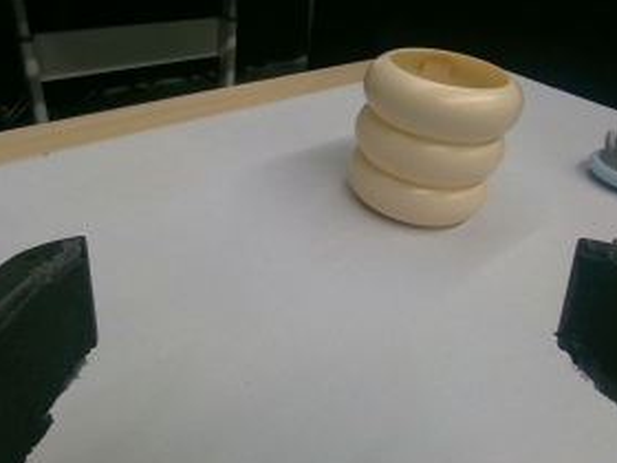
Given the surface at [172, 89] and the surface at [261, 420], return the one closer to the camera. The surface at [261, 420] is closer to the camera.
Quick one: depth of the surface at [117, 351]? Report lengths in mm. About 223mm from the camera.
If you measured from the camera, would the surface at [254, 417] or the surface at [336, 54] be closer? The surface at [254, 417] is in front.
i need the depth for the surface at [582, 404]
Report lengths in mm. Somewhere near 239mm.
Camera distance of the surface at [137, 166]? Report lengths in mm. Its depth is about 352mm.
